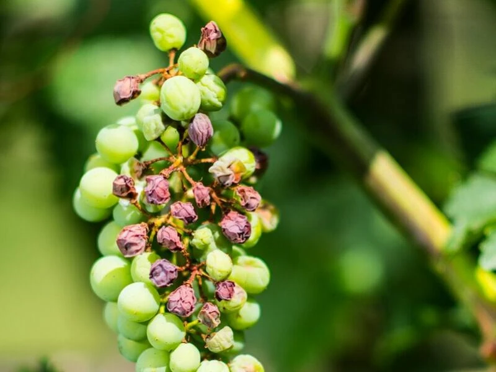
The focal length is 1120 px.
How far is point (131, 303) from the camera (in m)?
0.326
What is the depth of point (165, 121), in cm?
33.3
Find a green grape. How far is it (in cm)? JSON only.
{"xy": [110, 277], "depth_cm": 33.8}
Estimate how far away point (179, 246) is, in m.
0.325
